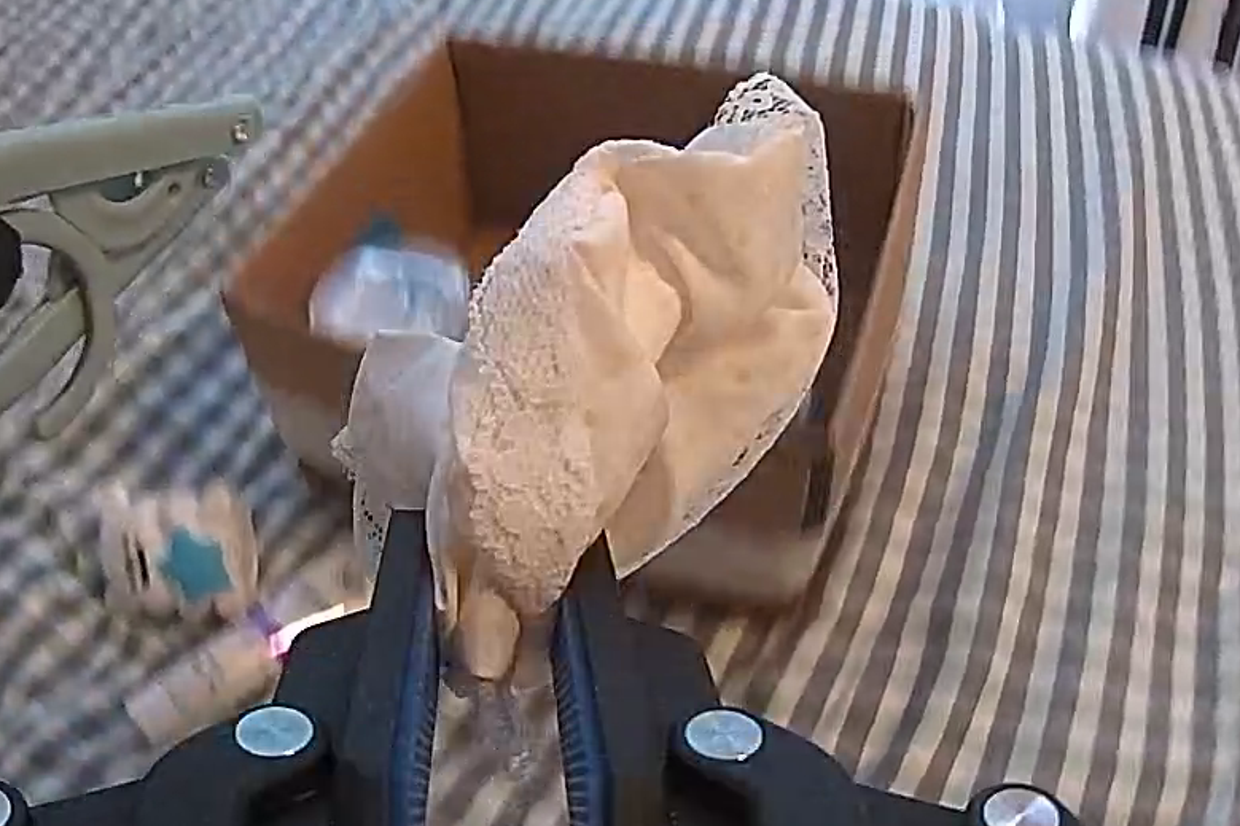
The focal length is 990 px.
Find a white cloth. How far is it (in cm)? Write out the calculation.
Pixel: (648, 331)
Opposite edges: (509, 245), (726, 491)
Size in pixels = sqrt((726 - 509)**2 + (491 - 245)**2) = 328 px
Actual size ~ 4.3 cm
Distance from the camera = focal length * actual size / size in pixels = 990 * 4.3 / 328 = 13.0 cm
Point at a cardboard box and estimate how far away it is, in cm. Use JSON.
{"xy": [479, 131], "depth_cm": 47.9}
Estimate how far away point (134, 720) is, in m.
0.315
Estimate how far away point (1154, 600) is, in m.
0.285
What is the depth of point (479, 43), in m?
0.447
